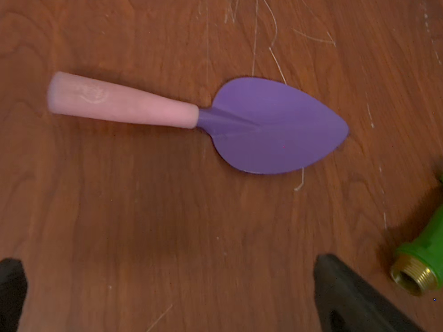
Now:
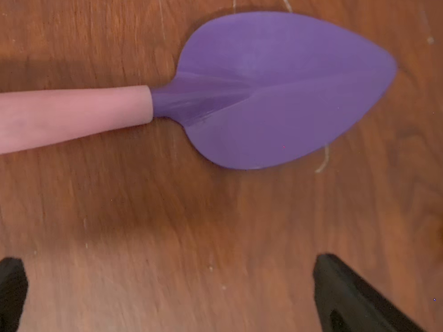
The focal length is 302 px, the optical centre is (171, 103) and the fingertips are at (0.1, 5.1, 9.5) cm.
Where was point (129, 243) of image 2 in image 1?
[165, 206]
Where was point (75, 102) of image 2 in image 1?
[154, 100]
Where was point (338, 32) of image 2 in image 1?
[314, 104]
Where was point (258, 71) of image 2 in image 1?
[264, 113]
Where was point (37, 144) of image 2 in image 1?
[126, 120]
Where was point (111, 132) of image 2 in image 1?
[167, 129]
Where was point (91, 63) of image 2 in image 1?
[159, 86]
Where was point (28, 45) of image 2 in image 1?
[122, 65]
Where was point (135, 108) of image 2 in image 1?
[187, 116]
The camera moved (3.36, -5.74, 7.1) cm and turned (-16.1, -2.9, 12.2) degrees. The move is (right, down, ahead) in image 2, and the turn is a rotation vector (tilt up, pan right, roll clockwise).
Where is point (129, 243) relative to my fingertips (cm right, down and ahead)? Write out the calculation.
Match in image 1: (165, 206)
Lens distortion: small
Without the rotation = (165, 206) rotated by (16.1, 2.9, -12.2) degrees = (192, 116)
Parallax in y = 116 − 243 = -127 px
Pixels from centre = 116 − 103 = 13 px
Depth = (focal length × move down − pixels from centre × move ahead) ÷ parallax = (302 × (-5.74) − 13 × 7.1) ÷ (-127) = (-1733.48 − 92.3) ÷ (-127) = -1825.78 ÷ (-127) = 14.4 cm
Right of the camera ≈ -2.0 cm
Down from the camera ≈ 6.2 cm
Offset = (right, down, depth) − fingertips = (-2.0, 6.2, 14.4) − (0.1, 5.1, 9.5) = (-2.1, 1.1, 4.9) cm
Would closing now pinch that exact spot? no
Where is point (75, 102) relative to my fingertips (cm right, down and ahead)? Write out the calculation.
Match in image 1: (154, 100)
Lens distortion: small
Without the rotation = (154, 100) rotated by (16.1, 2.9, -12.2) degrees = (159, 16)
Parallax in y = 16 − 102 = -86 px
Pixels from centre = 16 − 103 = -87 px
Depth = (focal length × move down − pixels from centre × move ahead) ÷ parallax = (302 × (-5.74) − (-87) × 7.1) ÷ (-86) = (-1733.48 − (-617.7)) ÷ (-86) = -1115.78 ÷ (-86) = 13.0 cm
Right of the camera = (x − centre x) × depth ÷ focal length = (75 − 171) × 13.0 ÷ 302 = -4.1 cm
Down from the camera = (y − centre y) × depth ÷ focal length = (102 − 103) × 13.0 ÷ 302 = 0.0 cm
Offset = (right, down, depth) − fingertips = (-4.1, 0.0, 13.0) − (0.1, 5.1, 9.5) = (-4.2, -5.1, 3.5) cm
Would closing now pinch that exact spot? no
